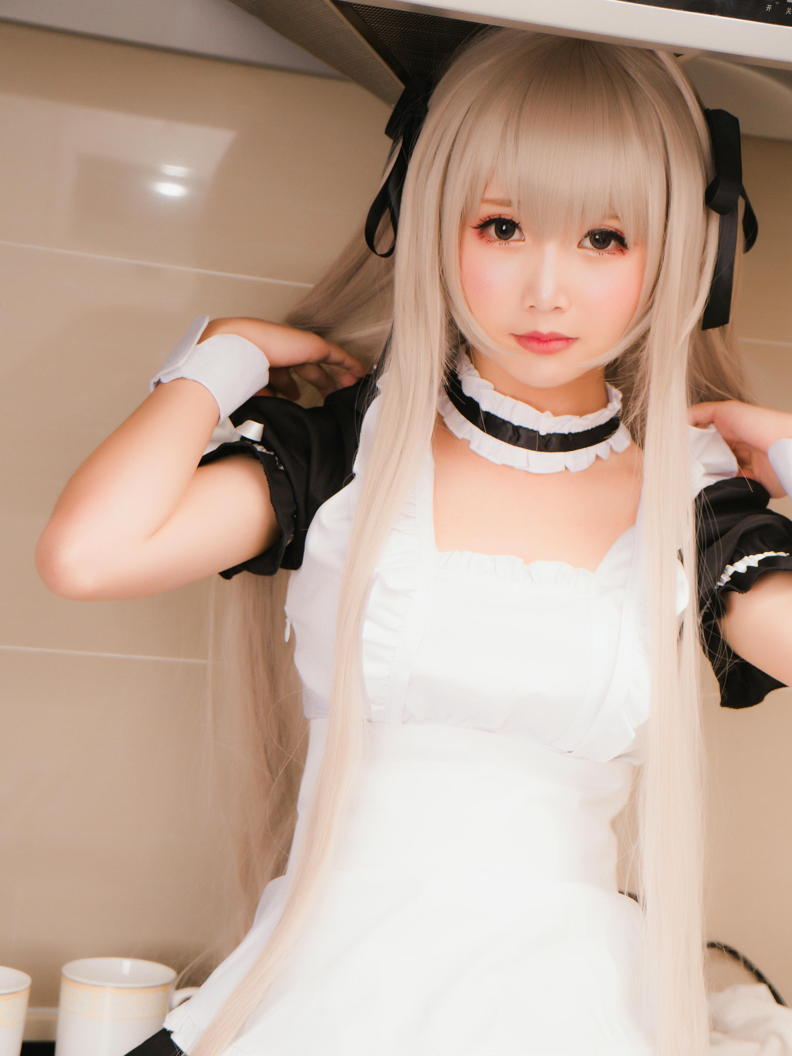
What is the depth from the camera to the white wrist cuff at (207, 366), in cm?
164.0
